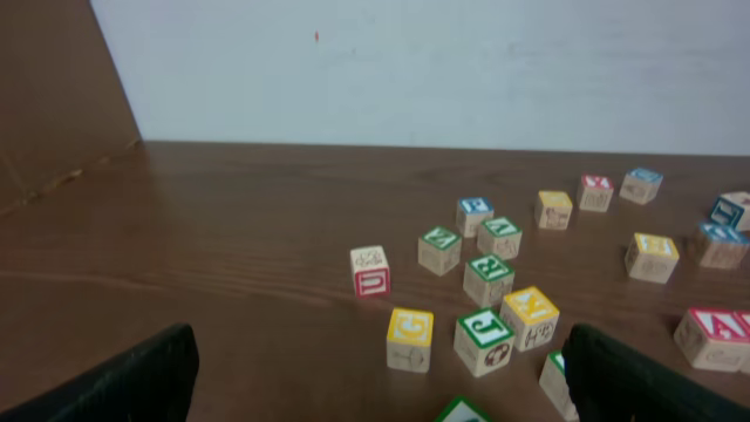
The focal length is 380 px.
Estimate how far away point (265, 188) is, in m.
0.511
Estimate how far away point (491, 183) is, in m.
0.499
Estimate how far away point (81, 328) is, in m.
0.312
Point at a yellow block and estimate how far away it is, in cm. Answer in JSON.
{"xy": [410, 329], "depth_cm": 26.3}
